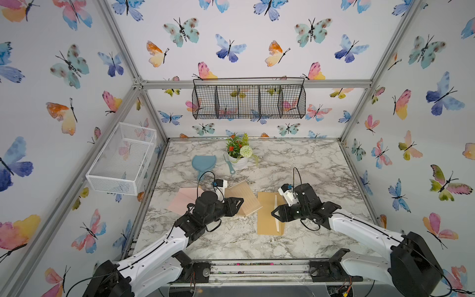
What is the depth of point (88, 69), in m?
0.69
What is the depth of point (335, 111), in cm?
112.0
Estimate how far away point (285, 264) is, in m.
0.79
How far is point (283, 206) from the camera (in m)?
0.74
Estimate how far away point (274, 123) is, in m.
1.20
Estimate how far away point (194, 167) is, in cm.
108.7
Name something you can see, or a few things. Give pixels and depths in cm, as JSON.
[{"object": "aluminium front rail", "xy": [291, 271], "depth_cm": 76.7}, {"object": "white pot with flowers", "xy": [238, 150], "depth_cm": 97.3}]
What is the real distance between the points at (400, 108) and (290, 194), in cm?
60.6
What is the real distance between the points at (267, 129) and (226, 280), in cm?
86.4
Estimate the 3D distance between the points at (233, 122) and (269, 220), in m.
0.62
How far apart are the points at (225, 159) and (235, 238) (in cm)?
45.4
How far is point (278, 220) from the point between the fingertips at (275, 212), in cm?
8.6
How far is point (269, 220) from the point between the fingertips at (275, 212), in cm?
8.7
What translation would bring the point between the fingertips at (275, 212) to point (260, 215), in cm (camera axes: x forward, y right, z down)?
8.0, -5.7, 3.9
